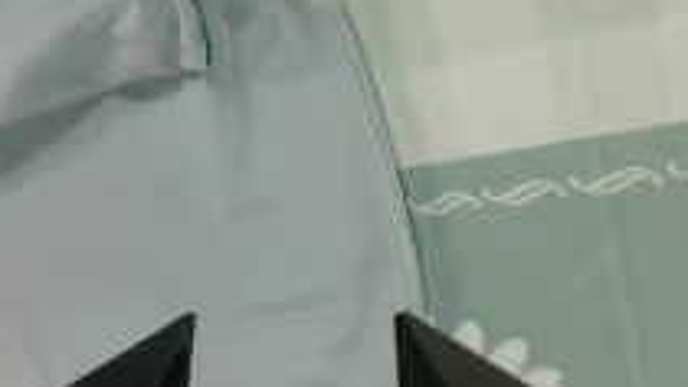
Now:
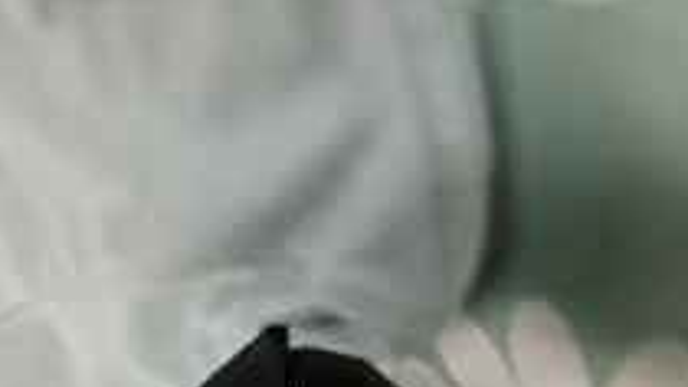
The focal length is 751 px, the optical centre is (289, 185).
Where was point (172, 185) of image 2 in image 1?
[286, 269]
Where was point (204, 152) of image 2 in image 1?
[306, 250]
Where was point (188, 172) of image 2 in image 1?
[296, 261]
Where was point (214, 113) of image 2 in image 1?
[314, 231]
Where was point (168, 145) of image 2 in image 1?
[288, 249]
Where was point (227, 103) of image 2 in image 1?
[321, 226]
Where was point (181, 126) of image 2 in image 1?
[296, 238]
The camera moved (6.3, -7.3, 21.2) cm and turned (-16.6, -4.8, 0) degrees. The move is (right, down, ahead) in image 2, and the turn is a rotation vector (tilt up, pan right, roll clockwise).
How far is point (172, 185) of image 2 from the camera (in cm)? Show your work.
Same point in image 1: (286, 269)
Lens distortion: small
Without the rotation = (286, 269) rotated by (16.6, 4.8, 0) degrees = (350, 49)
Shift in x = 350 − 172 = 178 px
Pixels from centre = 350 − 289 = 61 px
Depth = (focal length × move right − pixels from centre × move ahead) ÷ shift = (751 × 6.3 − 61 × 21.2) ÷ 178 = (4731.3 − 1293.2) ÷ 178 = 3438.1 ÷ 178 = 19.3 cm
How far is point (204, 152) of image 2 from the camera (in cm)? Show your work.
Same point in image 1: (306, 250)
Lens distortion: small
Without the rotation = (306, 250) rotated by (16.6, 4.8, 0) degrees = (371, 30)
Shift in x = 371 − 204 = 167 px
Pixels from centre = 371 − 289 = 82 px
Depth = (focal length × move right − pixels from centre × move ahead) ÷ shift = (751 × 6.3 − 82 × 21.2) ÷ 167 = (4731.3 − 1738.4) ÷ 167 = 2992.9 ÷ 167 = 17.9 cm
